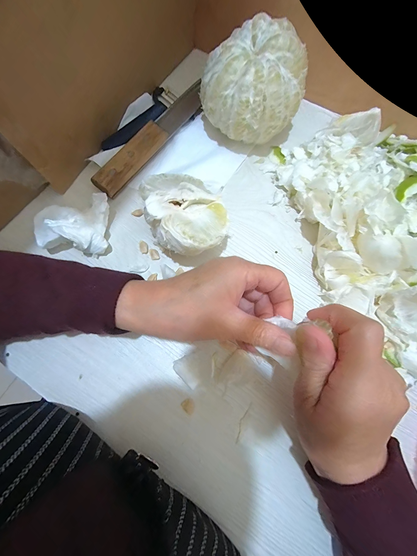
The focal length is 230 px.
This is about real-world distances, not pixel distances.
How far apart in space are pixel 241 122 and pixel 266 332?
0.230 meters

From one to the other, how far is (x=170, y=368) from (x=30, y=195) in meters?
0.251

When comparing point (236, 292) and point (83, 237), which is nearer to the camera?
point (236, 292)

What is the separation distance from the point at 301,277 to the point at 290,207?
89mm

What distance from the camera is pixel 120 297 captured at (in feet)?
0.569

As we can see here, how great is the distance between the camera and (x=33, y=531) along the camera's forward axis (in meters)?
0.139

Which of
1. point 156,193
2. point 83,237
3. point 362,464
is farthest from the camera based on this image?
point 83,237

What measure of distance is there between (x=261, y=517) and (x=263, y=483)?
2.6 cm

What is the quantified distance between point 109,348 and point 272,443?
187mm

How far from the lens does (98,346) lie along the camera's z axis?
24.0cm

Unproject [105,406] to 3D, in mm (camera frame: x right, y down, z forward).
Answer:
(-101, 127, 227)

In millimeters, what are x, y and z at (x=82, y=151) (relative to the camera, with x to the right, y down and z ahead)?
(-154, -154, 280)

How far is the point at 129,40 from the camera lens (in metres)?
0.264

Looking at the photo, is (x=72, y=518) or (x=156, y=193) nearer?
(x=72, y=518)

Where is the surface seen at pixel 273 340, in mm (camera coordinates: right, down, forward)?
(48, 47, 170)

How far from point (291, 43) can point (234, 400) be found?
0.365m

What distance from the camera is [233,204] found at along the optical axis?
0.929 ft

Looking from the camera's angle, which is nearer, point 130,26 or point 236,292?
point 236,292

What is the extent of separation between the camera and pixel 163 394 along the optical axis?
231 mm

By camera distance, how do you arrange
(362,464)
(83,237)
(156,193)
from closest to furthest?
(362,464) → (156,193) → (83,237)

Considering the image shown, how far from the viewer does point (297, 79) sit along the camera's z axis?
24.8 centimetres

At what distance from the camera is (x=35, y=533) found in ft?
0.457

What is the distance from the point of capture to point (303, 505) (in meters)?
0.210
